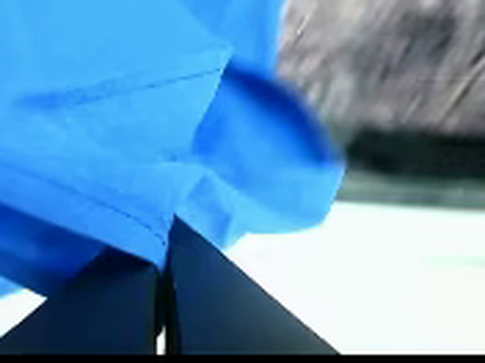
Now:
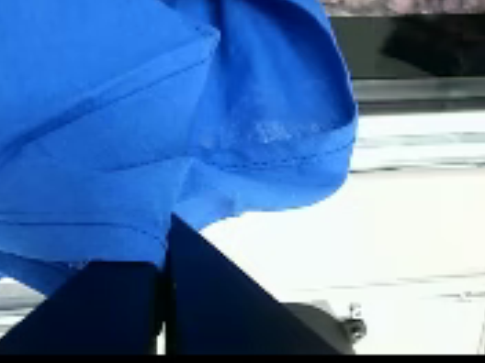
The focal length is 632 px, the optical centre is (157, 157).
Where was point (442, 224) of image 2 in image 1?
[384, 311]
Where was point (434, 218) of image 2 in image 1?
[376, 305]
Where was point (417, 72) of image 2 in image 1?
[368, 171]
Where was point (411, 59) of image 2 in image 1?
[364, 159]
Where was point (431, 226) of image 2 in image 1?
[374, 312]
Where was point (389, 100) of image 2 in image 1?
[343, 193]
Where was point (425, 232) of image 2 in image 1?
[368, 317]
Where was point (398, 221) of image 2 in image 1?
[344, 303]
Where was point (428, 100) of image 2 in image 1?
[376, 197]
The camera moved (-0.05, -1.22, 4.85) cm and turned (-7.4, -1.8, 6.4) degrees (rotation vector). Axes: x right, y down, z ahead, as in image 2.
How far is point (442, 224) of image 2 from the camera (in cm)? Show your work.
Match in image 1: (384, 311)
Lens distortion: small
Corrected for the turn = (384, 311) rotated by (7.4, 1.8, -6.4) degrees = (413, 201)
Shift in x = 413 - 442 = -29 px
Pixels from centre = 413 - 157 = 256 px
Depth = (focal length · move right - pixels from centre · move ahead) / shift = (632 · (-0.05) - 256 · 4.85) / (-29) = (-31.6 - 1241.6) / (-29) = -1273.2 / (-29) = 43.9 cm
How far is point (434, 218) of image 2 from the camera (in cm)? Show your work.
Match in image 1: (376, 305)
Lens distortion: small
Corrected for the turn = (376, 305) rotated by (7.4, 1.8, -6.4) degrees = (405, 196)
Shift in x = 405 - 434 = -29 px
Pixels from centre = 405 - 157 = 248 px
Depth = (focal length · move right - pixels from centre · move ahead) / shift = (632 · (-0.05) - 248 · 4.85) / (-29) = (-31.6 - 1202.8) / (-29) = -1234.4 / (-29) = 42.6 cm
